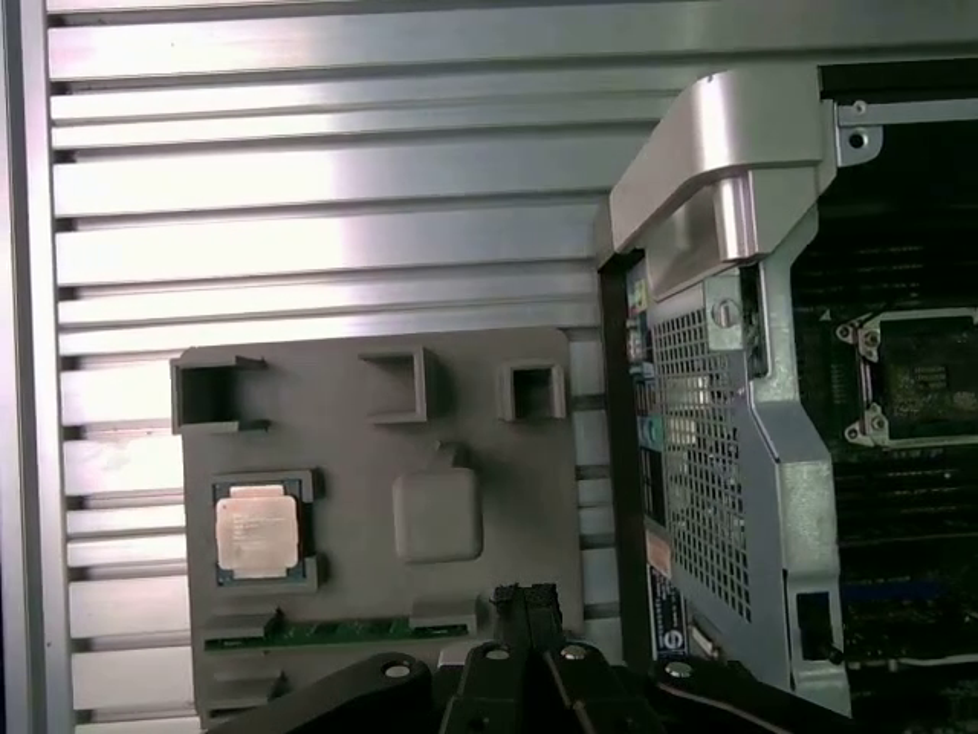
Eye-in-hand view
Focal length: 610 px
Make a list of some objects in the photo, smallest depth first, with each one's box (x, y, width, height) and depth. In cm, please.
1. silver computer case: [605, 66, 245, 647]; 19.2 cm
2. green RAM module: [205, 618, 263, 33]; 32.0 cm
3. silver CPU processor: [215, 483, 85, 97]; 32.1 cm
4. black motherboard: [793, 124, 185, 608]; 33.2 cm

